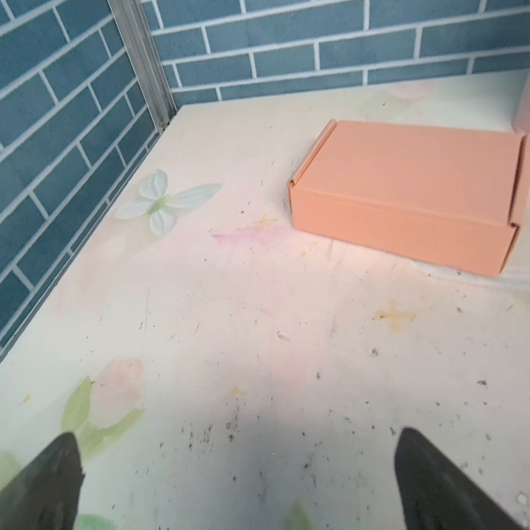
L/R of the lid at (439, 170) w.r.t. gripper: Right.
end effector to the box at (411, 190) axial: 0.181 m.
the lid at (439, 170) forward offset from the fingertips along the gripper's axis: 0.194 m.
the lid at (439, 170) vertical offset from gripper line, end-effector frame: Up: 0.009 m.
